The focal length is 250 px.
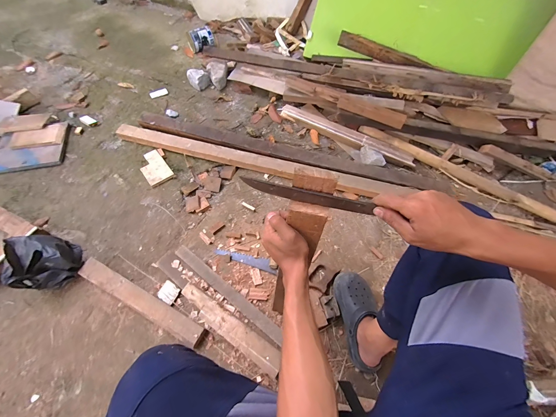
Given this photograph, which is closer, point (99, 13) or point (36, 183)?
point (36, 183)

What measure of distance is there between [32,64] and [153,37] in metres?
0.665

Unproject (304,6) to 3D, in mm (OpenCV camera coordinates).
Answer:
(152, -1145, 1428)

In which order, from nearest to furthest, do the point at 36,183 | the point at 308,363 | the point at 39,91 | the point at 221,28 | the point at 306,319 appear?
the point at 308,363, the point at 306,319, the point at 36,183, the point at 39,91, the point at 221,28

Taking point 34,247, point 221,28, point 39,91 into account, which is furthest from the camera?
point 221,28

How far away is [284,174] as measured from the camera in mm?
1042

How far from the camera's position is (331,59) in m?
1.317

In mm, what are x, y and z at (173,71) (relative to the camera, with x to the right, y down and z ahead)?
(-576, -758, 1392)

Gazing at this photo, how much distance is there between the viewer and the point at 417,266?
0.505m

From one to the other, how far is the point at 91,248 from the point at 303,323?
2.801 ft

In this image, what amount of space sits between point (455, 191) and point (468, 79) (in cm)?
51.4

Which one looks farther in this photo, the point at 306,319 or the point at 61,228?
the point at 61,228

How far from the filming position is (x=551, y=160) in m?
1.142

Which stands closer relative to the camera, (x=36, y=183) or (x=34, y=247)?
(x=34, y=247)

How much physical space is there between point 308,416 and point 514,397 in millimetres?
332

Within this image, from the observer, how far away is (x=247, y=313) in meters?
0.742

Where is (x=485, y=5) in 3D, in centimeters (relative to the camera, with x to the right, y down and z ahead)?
(90.8, -88.7, 110.1)

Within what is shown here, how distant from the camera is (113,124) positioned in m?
1.198

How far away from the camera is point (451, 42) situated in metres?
1.257

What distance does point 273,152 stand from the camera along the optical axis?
1.075 m

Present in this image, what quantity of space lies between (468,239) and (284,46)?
1.492m

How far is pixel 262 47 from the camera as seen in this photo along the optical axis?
4.712 feet

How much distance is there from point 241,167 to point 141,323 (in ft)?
2.187
